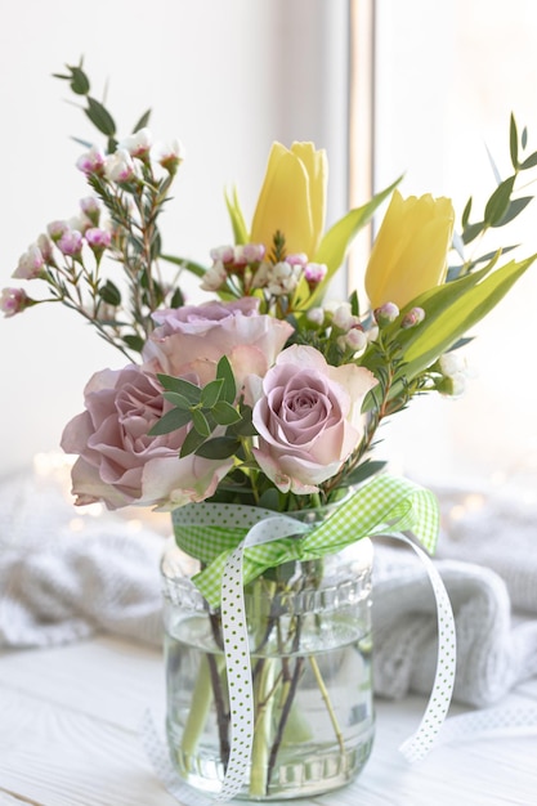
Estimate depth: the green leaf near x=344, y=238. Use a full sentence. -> Measured from the camera, the green leaf near x=344, y=238 is 867 mm away.
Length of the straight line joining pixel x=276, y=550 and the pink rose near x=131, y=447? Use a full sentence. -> Pixel x=276, y=550 and the pink rose near x=131, y=447 are 102 mm apart.
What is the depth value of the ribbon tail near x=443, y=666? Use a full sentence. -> The photo places the ribbon tail near x=443, y=666 at a depth of 862 mm.
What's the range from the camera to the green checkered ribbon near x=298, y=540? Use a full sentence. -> From the viewpoint of this photo, the green checkered ribbon near x=298, y=540 is 827 mm away.
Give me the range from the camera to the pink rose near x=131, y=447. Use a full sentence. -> Measured from the camera, the pink rose near x=131, y=447 is 759 mm away.
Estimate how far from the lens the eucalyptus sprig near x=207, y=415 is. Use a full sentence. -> The eucalyptus sprig near x=207, y=415 is at a depth of 756 mm.
